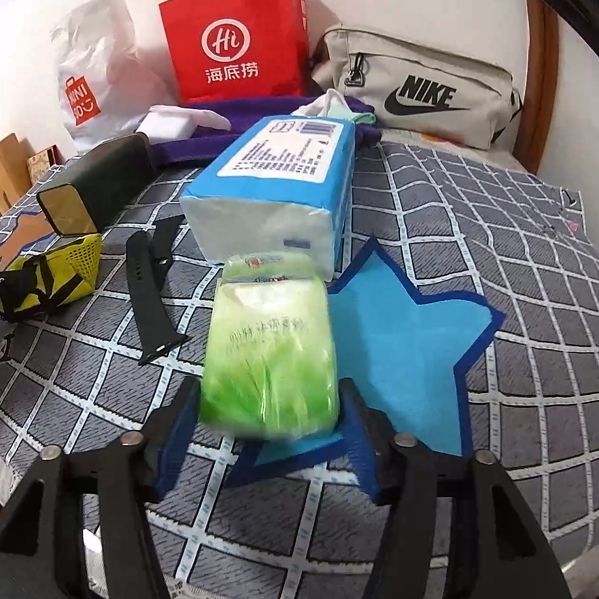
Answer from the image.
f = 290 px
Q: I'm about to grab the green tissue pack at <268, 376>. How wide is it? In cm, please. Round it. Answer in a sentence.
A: The real width of the green tissue pack at <268, 376> is roughly 5 cm.
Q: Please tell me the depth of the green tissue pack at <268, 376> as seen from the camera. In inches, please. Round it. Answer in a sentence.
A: The distance between the lens and the green tissue pack at <268, 376> is 4 in.
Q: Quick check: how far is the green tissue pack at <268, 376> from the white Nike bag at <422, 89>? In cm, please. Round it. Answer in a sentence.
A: As the crow flies, the green tissue pack at <268, 376> to the white Nike bag at <422, 89> is 46 cm.
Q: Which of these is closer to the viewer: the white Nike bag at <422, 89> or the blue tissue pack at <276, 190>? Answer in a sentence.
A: The nearer to the camera, of the white Nike bag at <422, 89> and the blue tissue pack at <276, 190>, is the blue tissue pack.
